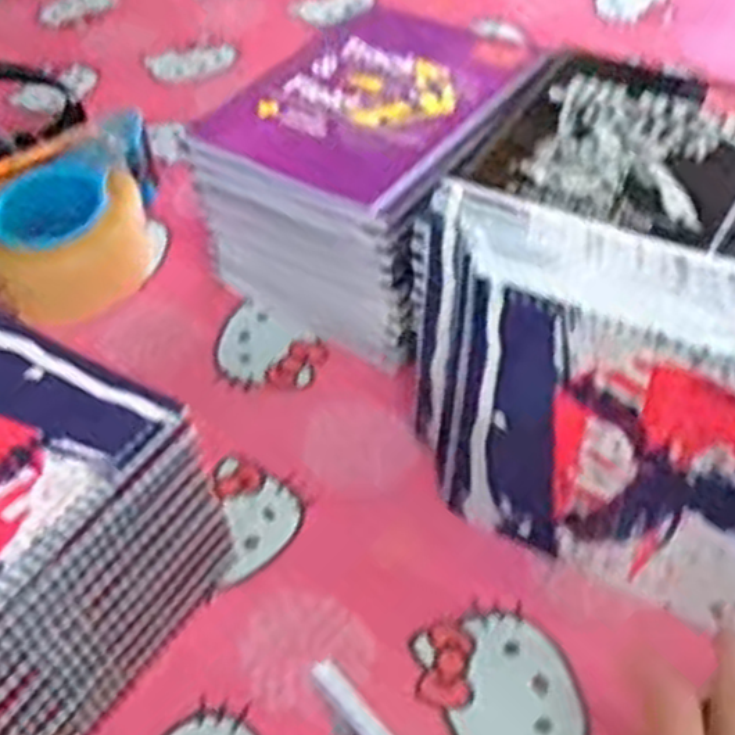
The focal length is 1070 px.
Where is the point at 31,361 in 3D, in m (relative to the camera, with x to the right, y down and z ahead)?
(-0.158, -0.003, 0.496)

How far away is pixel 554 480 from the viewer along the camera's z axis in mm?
540

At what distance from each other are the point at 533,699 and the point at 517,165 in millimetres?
287

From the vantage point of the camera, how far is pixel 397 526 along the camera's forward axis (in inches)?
22.84

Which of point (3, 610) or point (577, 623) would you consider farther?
point (577, 623)

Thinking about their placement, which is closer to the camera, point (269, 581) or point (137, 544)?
point (137, 544)

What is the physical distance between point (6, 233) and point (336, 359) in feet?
0.831

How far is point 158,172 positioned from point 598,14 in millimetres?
429

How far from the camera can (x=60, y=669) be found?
0.469m

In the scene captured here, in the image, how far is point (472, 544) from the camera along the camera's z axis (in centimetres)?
56.7

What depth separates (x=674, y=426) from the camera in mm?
488

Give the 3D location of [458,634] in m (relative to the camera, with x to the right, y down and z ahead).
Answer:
(0.044, 0.131, 0.532)

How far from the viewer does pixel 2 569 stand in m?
0.422

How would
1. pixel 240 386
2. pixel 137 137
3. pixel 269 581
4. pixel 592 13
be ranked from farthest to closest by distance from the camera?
pixel 592 13
pixel 137 137
pixel 240 386
pixel 269 581

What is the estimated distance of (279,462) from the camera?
0.618 metres

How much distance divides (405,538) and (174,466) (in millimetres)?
148

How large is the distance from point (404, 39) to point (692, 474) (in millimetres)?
364

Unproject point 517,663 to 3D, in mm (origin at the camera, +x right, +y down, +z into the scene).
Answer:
(72, 141, 520)

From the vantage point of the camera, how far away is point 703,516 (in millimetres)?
503

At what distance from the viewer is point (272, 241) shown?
681 mm

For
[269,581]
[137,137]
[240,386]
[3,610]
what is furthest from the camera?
[137,137]

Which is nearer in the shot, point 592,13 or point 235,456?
point 235,456

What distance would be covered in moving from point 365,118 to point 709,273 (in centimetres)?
25.3
